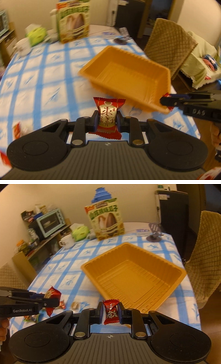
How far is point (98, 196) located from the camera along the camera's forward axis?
51.1 centimetres

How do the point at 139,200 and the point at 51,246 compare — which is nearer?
the point at 139,200

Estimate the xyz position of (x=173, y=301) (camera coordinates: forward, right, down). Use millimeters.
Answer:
(248, 177, 61)

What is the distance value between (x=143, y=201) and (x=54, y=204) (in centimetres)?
122.8

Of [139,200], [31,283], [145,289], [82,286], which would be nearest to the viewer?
[145,289]

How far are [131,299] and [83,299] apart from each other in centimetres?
15.7

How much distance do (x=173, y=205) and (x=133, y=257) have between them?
0.749 meters

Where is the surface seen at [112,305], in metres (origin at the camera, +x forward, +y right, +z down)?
(0.131, 0.003, 0.032)

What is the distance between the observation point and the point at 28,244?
97.4cm

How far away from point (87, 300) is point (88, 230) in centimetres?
61.1

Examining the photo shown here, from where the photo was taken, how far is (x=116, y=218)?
0.543 meters

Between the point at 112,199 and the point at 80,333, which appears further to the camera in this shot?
the point at 112,199

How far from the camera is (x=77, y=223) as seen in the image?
1.306 metres

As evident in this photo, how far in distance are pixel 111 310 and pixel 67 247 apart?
68.4cm

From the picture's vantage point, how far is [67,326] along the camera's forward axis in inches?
2.75

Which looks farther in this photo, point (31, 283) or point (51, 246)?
point (51, 246)

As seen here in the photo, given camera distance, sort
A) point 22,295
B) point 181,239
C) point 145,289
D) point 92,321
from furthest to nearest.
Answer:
point 181,239 > point 145,289 > point 22,295 > point 92,321

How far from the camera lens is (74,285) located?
0.389 m

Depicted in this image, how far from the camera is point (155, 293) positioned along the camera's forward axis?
0.282 m

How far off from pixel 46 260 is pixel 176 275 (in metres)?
1.432

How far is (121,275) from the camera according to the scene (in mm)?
368

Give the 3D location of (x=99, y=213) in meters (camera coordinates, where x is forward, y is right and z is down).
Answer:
(0.506, -0.058, -0.378)

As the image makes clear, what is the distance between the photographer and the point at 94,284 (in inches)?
10.84
